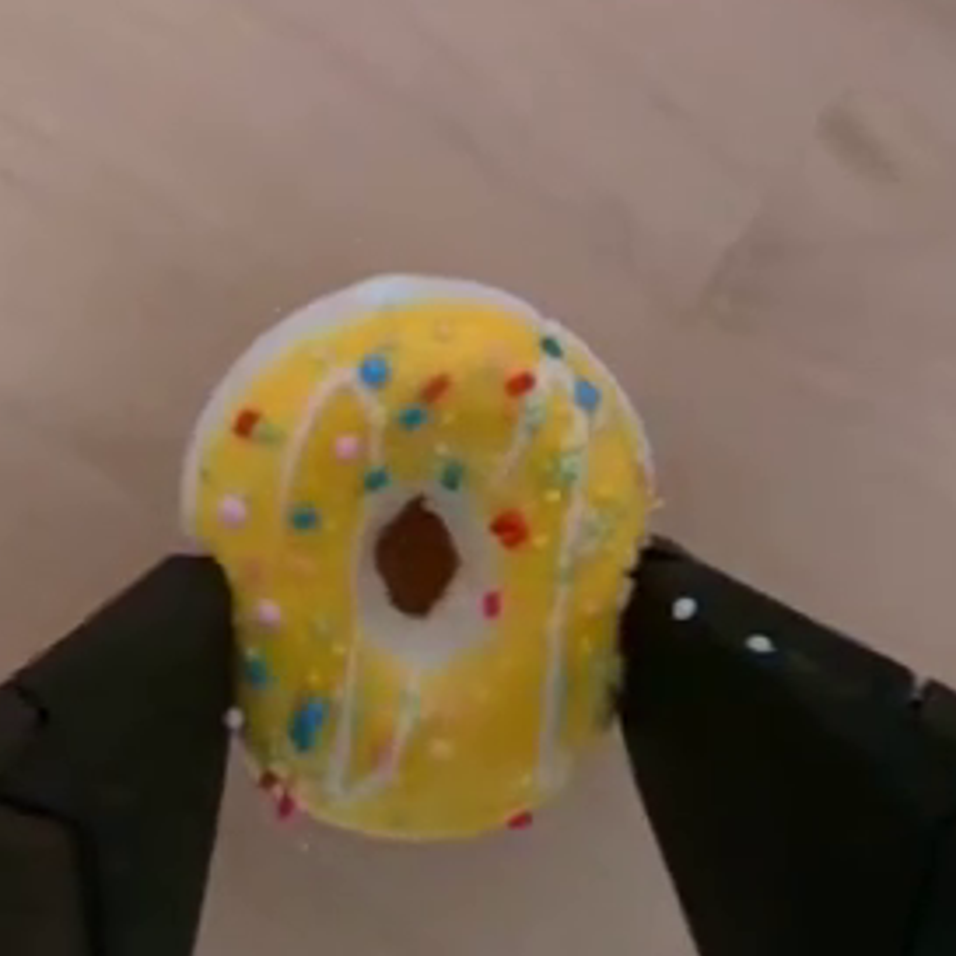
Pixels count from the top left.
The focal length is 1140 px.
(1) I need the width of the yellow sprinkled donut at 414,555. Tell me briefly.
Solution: Measured across, the yellow sprinkled donut at 414,555 comes to 3.6 cm.
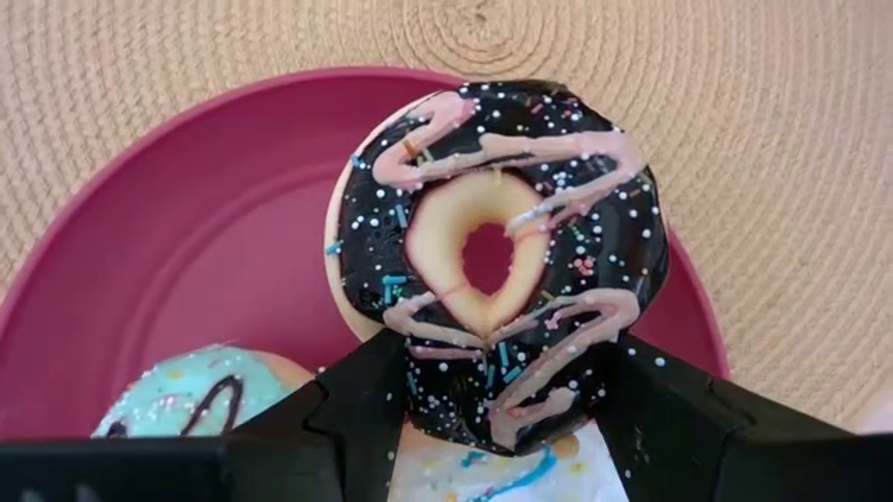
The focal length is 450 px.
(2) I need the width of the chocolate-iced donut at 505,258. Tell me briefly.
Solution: Measured across, the chocolate-iced donut at 505,258 comes to 6.1 cm.
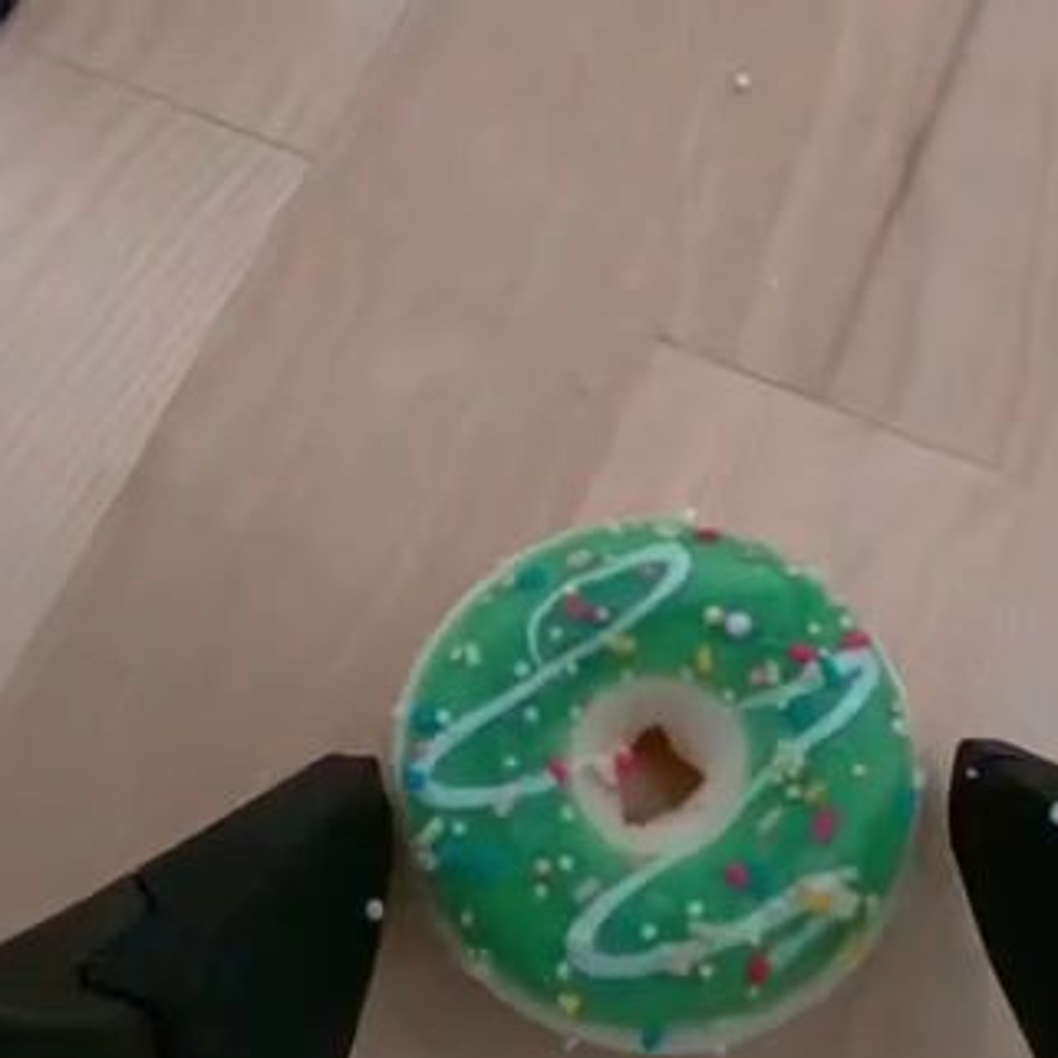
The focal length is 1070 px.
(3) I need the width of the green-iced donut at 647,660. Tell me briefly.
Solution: Measured across, the green-iced donut at 647,660 comes to 4.4 cm.
